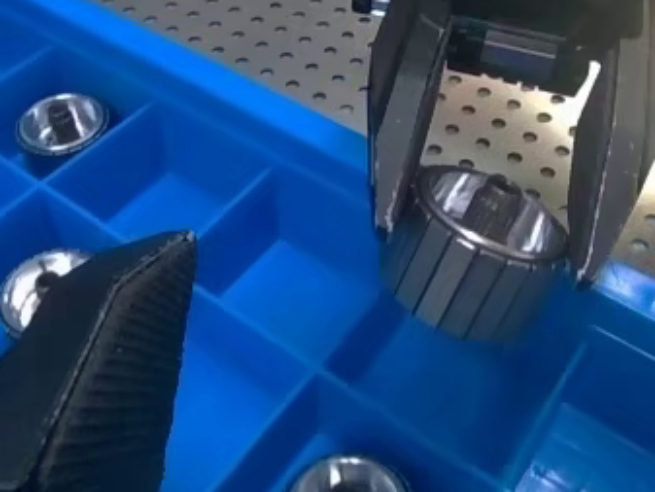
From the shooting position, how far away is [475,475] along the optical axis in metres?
0.191

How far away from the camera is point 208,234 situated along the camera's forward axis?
0.241m

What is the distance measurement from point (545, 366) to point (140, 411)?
171 millimetres

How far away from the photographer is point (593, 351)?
213mm

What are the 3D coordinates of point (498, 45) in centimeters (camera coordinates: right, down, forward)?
(4.4, -5.2, 19.3)

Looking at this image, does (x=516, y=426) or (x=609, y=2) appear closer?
(x=609, y=2)

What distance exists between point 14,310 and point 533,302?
0.153m

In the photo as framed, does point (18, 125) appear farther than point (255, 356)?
Yes

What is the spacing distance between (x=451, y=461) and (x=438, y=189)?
0.072 metres

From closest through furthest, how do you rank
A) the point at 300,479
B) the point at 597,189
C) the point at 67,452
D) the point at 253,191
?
1. the point at 67,452
2. the point at 597,189
3. the point at 300,479
4. the point at 253,191

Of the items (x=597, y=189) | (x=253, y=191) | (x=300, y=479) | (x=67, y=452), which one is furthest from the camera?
(x=253, y=191)

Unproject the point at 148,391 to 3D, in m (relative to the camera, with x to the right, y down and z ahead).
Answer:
(-0.019, 0.016, 0.085)

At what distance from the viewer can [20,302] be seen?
9.10 inches

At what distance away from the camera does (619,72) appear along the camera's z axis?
6.66 inches

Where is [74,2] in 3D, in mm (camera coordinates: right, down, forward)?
(-96, -92, 286)

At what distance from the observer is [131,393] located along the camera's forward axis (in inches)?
3.12

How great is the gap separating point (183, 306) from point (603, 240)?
0.101 metres

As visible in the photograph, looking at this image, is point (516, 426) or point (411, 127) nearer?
point (411, 127)

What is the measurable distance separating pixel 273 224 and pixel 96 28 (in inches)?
3.86

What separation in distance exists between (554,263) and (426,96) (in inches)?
1.95

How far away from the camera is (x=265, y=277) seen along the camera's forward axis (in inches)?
10.28

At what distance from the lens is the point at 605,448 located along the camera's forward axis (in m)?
0.225

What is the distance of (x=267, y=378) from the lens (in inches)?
9.05
